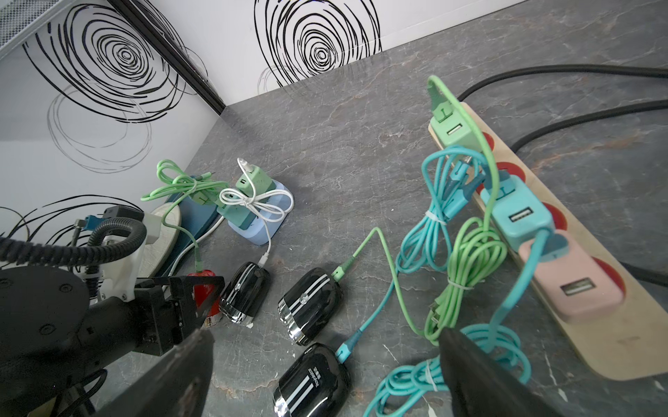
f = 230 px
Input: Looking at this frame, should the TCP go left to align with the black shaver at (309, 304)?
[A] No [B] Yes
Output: B
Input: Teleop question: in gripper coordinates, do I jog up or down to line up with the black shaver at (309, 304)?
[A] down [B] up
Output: A
